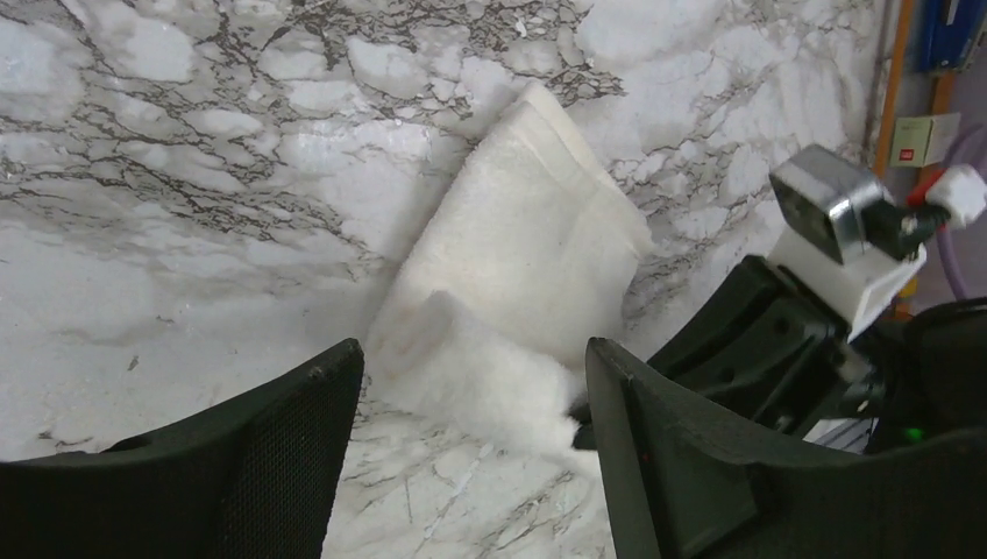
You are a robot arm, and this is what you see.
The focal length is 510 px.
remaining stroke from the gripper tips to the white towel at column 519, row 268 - 0.107 metres.
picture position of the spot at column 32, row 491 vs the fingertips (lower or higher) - Lower.
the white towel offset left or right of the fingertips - Right by 0.020 metres.
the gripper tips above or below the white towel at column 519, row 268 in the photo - Below.
